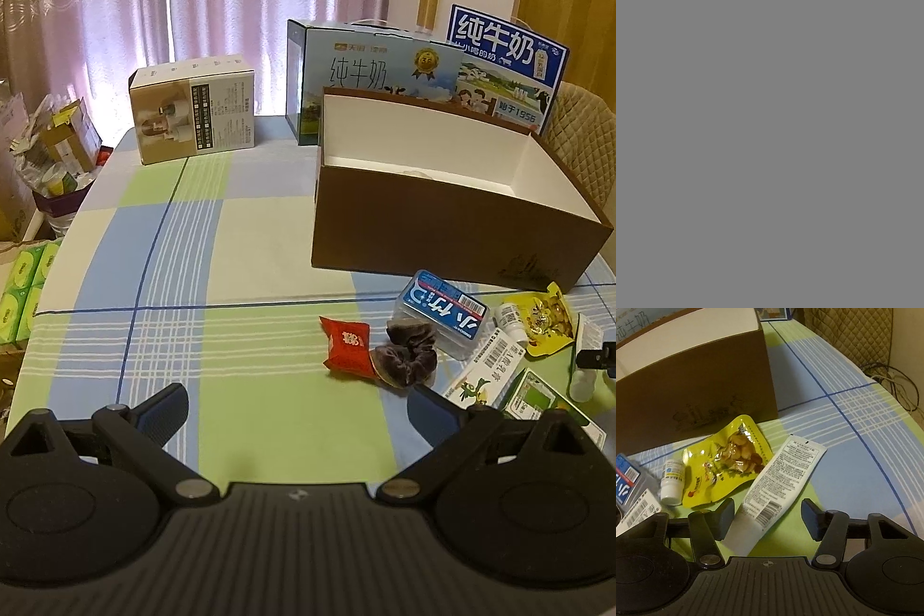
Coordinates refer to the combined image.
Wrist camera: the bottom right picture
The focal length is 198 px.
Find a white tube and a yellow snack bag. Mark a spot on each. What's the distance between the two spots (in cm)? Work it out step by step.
White tube: at (782, 481), depth ≈ 18.5 cm
Yellow snack bag: at (726, 463), depth ≈ 20.3 cm
Offset across the image ≈ 5.9 cm
Depth offset = 20.3 - 18.5 = 1.8 cm
Distance = sqrt(offset across the image^2 + depth offset^2) = sqrt(5.9^2 + 1.8^2) = 6.2 cm
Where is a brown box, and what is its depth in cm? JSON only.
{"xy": [676, 389], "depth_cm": 18.0}
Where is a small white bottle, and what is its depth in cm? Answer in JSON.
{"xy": [672, 482], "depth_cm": 19.0}
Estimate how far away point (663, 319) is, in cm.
28.7
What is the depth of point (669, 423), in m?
0.219
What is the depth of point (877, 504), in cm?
16.5
